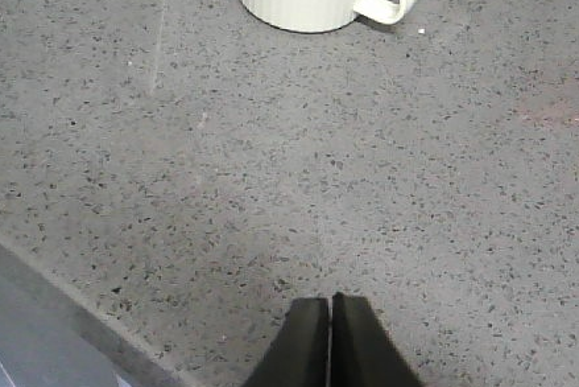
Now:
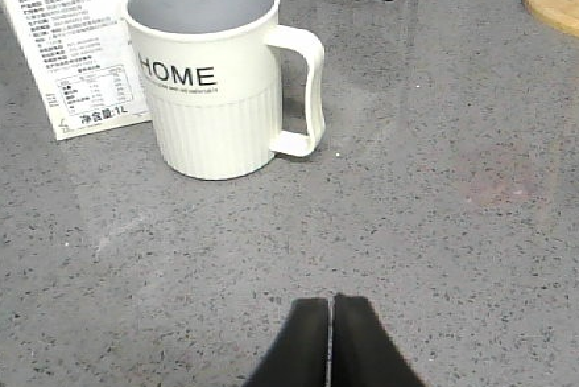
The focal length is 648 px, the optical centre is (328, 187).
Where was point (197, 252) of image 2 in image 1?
[262, 100]
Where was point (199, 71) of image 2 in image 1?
out of view
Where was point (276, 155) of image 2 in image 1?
[357, 17]
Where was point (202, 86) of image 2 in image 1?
out of view
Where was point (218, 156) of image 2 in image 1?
[299, 4]
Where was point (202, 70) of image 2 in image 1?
out of view
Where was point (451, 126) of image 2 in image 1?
[547, 26]
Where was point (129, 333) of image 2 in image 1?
[185, 164]
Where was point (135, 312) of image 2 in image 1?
[193, 145]
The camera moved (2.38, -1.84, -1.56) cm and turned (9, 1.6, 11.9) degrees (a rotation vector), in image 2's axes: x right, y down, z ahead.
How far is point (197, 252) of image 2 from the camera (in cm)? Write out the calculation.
Same point in image 1: (262, 100)
Lens distortion: small
Corrected for the turn = (262, 100) rotated by (-9, -1.6, -11.9) degrees = (238, 219)
Shift in x = 238 - 197 = 41 px
Pixels from centre = 238 - 328 = -90 px
Depth = (focal length * move right - pixels from centre * move ahead) / shift = (648 * 2.38 - (-90) * (-1.56)) / 41 = (1542.24 - 140.4) / 41 = 1401.84 / 41 = 34.2 cm
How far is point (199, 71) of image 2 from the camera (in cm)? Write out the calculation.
Same point in image 1: out of view, so can't triangulate
Depth by eye ≈ 33.1 cm
